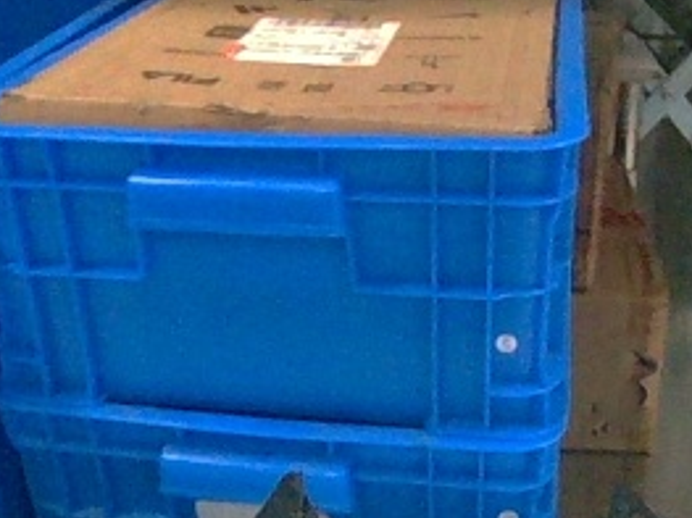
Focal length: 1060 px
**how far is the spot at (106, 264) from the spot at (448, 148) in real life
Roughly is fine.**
approx 19 centimeters

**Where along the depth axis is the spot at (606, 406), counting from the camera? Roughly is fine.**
About 93 centimeters from the camera.

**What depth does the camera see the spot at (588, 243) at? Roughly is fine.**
About 91 centimeters from the camera.

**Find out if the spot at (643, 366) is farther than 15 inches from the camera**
Yes.

